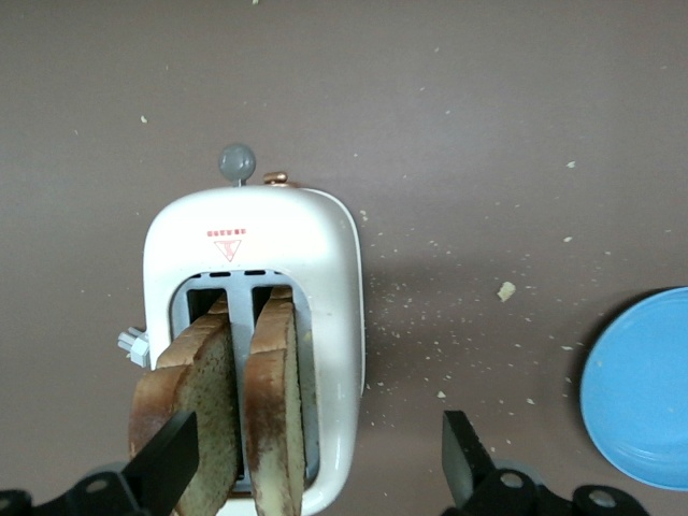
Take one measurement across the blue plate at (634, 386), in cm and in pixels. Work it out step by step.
Physical size: about 16.8 cm
Edges: (634, 305), (634, 477)
Size in pixels = 477 - 305 = 172 px
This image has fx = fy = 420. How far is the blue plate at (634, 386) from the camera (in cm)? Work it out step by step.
Distance = focal length * physical size / size in pixels = 420 * 16.8 / 172 = 41.0 cm
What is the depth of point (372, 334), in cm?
41.6
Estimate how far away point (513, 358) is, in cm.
41.1
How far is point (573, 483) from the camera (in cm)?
42.3
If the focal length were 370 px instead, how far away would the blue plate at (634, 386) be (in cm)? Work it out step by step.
Distance = focal length * physical size / size in pixels = 370 * 16.8 / 172 = 36.1 cm
